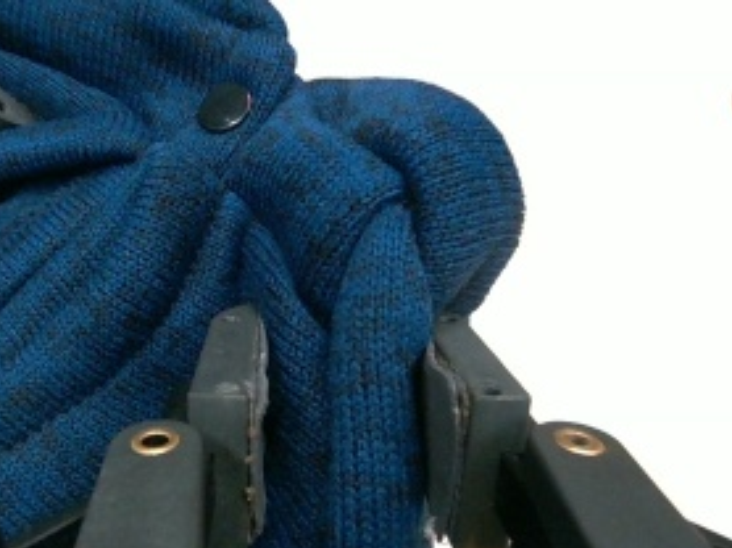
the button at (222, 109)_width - 1.1 cm
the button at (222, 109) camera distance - 11.0 cm
